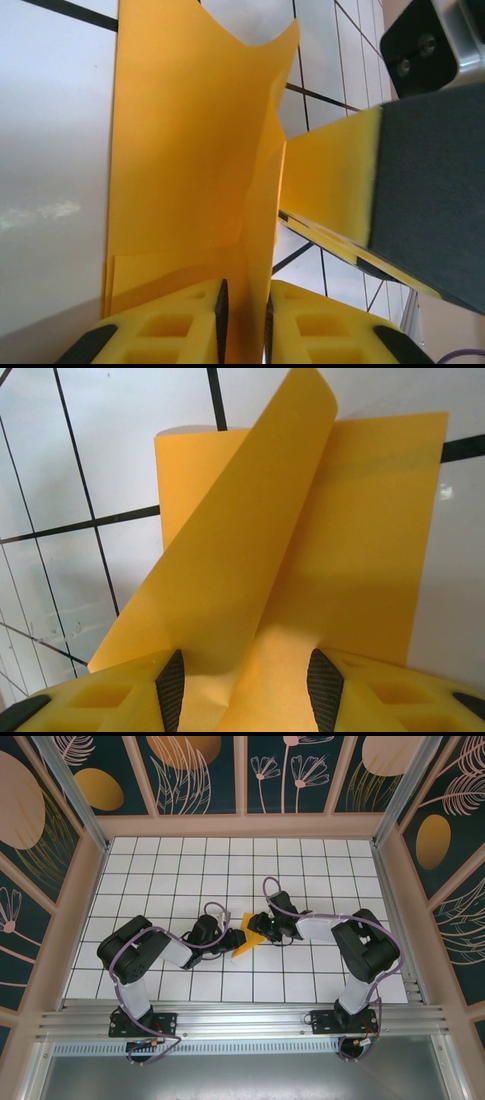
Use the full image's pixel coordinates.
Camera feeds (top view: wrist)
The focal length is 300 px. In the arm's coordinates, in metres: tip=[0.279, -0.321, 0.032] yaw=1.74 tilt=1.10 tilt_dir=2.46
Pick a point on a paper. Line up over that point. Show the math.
Paper: at (182, 152)
Where the gripper would land: (245, 293)
Gap right in the picture ≈ -0.008 m
Gap up in the picture ≈ 0.048 m
Picture right, in the arm's axes = (cos(yaw), sin(yaw)) = (cos(1.74), sin(1.74)) = (-0.168, 0.986)
Picture up, in the arm's axes = (-sin(yaw), cos(yaw)) = (-0.986, -0.168)
Move = gap right × picture right + gap up × picture up = -0.008 × (-0.168, 0.986) + 0.048 × (-0.986, -0.168) = (-0.046, -0.016) m
New position = tip + move = (0.279, -0.321) + (-0.046, -0.016) = (0.233, -0.337) m
Distance to move = √((-0.046)² + (-0.016)²) = 0.049 m
Already lined up (within 0.02 m)? 0.049 ≥ 0.02, so no
